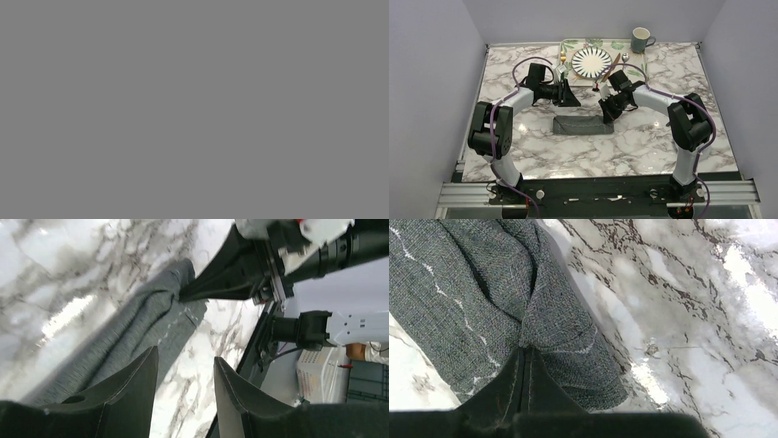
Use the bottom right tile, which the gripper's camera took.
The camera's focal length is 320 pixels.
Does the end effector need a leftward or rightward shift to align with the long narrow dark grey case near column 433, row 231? Left
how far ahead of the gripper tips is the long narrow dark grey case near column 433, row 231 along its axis 44 mm
